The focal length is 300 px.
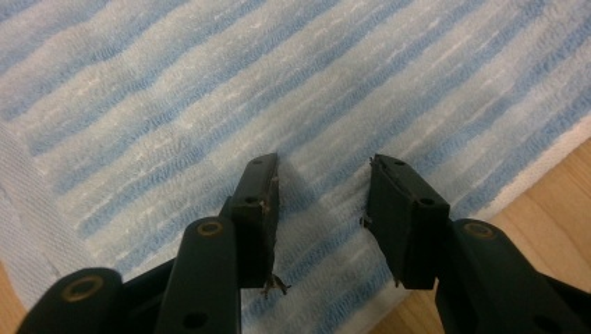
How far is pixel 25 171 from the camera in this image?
11.6 centimetres

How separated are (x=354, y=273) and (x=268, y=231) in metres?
0.050

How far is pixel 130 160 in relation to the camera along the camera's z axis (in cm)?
11.7

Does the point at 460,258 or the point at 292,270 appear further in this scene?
the point at 292,270

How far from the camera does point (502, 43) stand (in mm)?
127

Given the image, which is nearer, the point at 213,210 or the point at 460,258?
the point at 460,258

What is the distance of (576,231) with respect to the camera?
112mm

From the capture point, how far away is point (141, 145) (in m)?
0.119

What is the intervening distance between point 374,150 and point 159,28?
0.103 metres

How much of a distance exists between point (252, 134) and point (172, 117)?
33 millimetres

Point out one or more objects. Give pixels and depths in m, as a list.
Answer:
- towel (209, 89): 0.123 m

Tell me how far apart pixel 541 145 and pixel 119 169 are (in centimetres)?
16.6

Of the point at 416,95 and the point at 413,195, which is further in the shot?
the point at 416,95

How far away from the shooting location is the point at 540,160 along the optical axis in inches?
4.60

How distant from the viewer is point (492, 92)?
12.3 cm

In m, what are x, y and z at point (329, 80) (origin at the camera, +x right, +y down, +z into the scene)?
(0.015, -0.036, 0.124)

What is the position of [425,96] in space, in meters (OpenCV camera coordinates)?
(0.054, -0.029, 0.123)

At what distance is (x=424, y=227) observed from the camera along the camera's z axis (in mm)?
72
